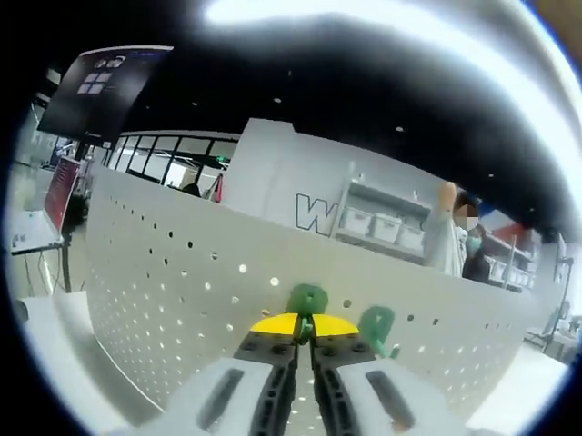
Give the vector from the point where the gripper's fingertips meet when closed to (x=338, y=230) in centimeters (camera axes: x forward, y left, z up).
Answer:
(191.4, -38.8, -3.1)

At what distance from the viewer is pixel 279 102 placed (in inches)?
91.73

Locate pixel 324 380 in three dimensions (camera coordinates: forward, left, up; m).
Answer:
(0.051, -0.008, -0.057)

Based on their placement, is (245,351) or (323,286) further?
(323,286)

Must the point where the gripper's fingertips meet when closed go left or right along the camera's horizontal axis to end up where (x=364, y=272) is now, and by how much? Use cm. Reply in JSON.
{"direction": "right", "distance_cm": 3.0}

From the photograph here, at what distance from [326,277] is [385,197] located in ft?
7.709

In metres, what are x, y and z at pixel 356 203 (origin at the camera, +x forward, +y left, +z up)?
(2.522, -0.749, 0.249)

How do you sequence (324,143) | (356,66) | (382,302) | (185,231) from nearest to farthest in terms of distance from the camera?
(382,302) < (185,231) < (356,66) < (324,143)

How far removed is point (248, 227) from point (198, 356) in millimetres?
137

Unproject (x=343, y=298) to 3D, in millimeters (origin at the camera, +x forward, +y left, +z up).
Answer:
(119, -28, -51)

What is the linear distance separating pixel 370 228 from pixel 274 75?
220.3cm

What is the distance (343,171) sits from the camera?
107.54 inches

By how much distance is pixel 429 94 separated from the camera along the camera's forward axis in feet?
4.488

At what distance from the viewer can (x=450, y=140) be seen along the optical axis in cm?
180.8

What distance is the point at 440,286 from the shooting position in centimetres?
11.1

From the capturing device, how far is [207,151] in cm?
342.9

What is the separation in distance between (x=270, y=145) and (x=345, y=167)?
1200 millimetres

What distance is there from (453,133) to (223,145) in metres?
3.898

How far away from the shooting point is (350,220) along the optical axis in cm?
205.8

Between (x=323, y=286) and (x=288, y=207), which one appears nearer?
(x=323, y=286)

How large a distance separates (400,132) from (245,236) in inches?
107.27

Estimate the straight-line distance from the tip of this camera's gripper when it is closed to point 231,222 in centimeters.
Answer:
8.3

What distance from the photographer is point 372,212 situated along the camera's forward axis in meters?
2.497

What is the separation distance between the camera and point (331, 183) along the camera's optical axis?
107.52 inches

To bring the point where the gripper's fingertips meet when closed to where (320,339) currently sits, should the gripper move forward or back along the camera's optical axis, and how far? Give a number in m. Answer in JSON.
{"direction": "back", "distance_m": 0.051}

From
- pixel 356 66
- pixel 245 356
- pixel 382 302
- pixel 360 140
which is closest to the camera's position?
pixel 245 356

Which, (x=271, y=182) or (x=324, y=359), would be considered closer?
(x=324, y=359)
